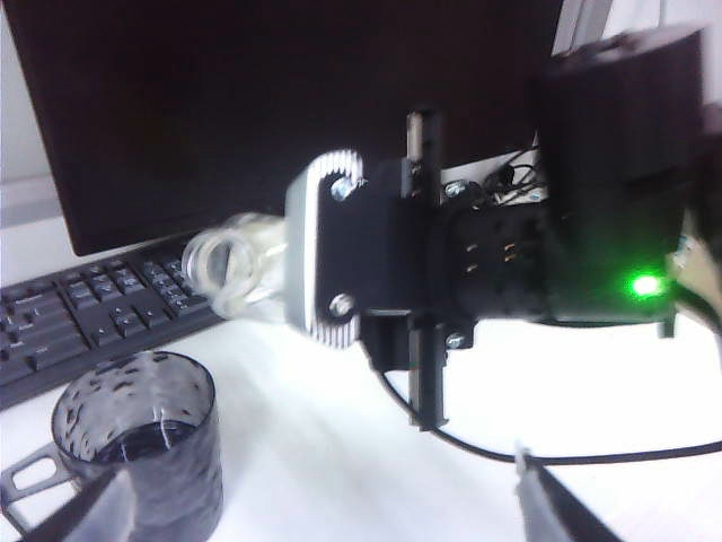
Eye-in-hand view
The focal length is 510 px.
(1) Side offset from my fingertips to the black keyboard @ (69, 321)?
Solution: Best guess: 23.6 cm to the left.
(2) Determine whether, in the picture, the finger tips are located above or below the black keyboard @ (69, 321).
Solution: In the picture, the finger tips are below the black keyboard @ (69, 321).
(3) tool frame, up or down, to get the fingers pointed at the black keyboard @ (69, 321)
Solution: Move down.
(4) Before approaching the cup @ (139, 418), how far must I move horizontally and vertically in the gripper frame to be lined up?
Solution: It's 13.2 cm to the left and 14.9 cm down in the gripper's frame.
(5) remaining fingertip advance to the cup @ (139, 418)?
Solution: 16.3 cm ahead.
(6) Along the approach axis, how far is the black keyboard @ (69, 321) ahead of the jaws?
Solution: About 27.6 cm, forward only.
